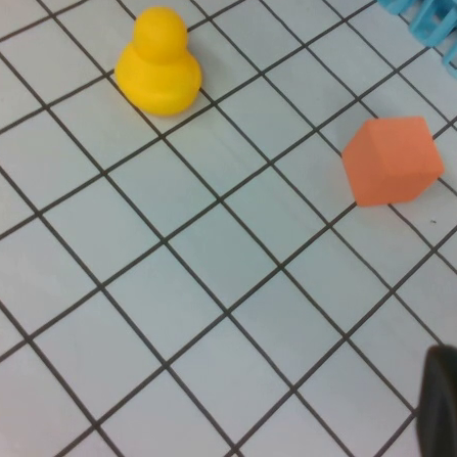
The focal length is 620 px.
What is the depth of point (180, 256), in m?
0.322
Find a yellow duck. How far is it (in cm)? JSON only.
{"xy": [156, 71], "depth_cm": 34.0}
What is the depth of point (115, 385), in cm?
28.8
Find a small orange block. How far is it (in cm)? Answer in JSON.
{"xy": [391, 160], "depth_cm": 33.0}
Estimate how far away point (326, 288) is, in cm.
33.1
